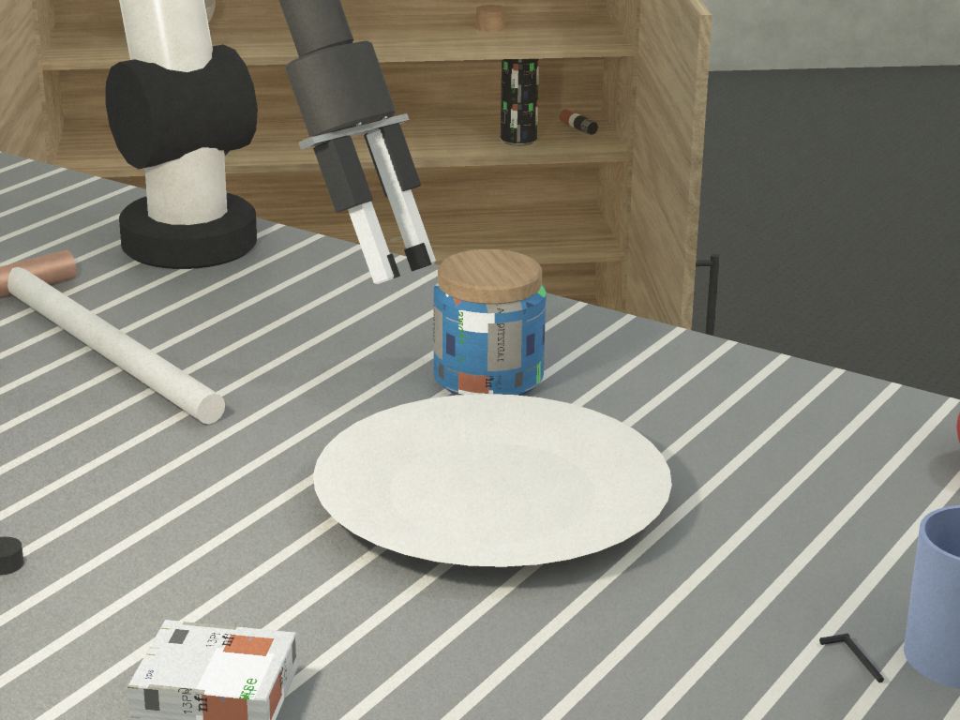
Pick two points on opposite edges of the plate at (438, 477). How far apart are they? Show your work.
True size ≈ 25.3 cm
Edges: (313, 474), (670, 485)
Apparent size = √((670 − 313)² + (485 − 474)²) = 357 px
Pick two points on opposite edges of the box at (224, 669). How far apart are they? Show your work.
True size ≈ 9.5 cm
Edges: (137, 669), (296, 669)
Apparent size = 296 − 137 = 159 px
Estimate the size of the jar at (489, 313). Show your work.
True size ≈ 11.8 cm
Edges: (489, 249), (489, 393)
Apparent size = 393 − 249 = 144 px
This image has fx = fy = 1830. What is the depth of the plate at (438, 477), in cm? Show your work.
Distance = focal length × true size / apparent size = 1830 × 25.3 / 357 = 129.7 cm
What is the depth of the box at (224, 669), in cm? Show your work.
Distance = focal length × true size / apparent size = 1830 × 9.5 / 159 = 109.3 cm
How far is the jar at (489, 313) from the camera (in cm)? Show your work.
Distance = focal length × true size / apparent size = 1830 × 11.8 / 144 = 150.0 cm
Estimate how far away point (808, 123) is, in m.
4.278
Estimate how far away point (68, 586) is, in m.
1.193
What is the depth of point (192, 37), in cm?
164.5
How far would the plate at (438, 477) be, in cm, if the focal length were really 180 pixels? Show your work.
Distance = focal length × true size / apparent size = 180 × 25.3 / 357 = 12.8 cm
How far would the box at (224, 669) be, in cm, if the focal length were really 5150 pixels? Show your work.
Distance = focal length × true size / apparent size = 5150 × 9.5 / 159 = 307.7 cm
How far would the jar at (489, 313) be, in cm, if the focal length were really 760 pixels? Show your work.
Distance = focal length × true size / apparent size = 760 × 11.8 / 144 = 62.3 cm
